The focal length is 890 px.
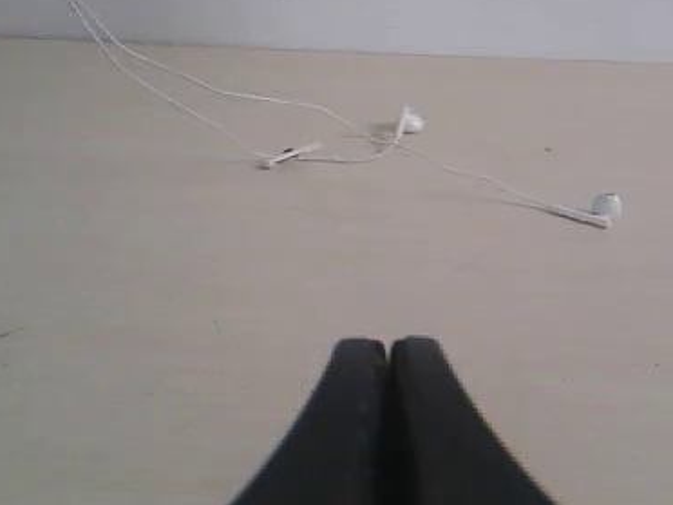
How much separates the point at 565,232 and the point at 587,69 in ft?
0.773

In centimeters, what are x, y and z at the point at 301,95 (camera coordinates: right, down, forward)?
(-2.6, -11.2, 63.2)

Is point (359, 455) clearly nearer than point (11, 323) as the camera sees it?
Yes

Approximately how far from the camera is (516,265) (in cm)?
46.8

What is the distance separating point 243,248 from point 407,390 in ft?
1.265

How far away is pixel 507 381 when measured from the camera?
0.400m

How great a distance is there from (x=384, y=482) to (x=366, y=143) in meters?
0.481

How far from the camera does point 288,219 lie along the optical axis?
50.2 centimetres

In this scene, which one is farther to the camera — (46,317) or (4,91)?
(4,91)

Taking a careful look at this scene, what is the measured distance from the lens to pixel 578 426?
1.240ft

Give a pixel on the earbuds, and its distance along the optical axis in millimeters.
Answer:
[603, 207], 509 millimeters

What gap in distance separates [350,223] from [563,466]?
19.1 centimetres

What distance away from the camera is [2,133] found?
1.923ft

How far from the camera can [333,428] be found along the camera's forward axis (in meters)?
0.093

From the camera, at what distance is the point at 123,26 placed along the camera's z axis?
69.6 cm

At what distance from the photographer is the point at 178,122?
60.0 cm

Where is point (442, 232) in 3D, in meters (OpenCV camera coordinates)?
(0.059, -0.011, 0.494)

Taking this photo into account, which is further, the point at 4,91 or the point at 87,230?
the point at 4,91
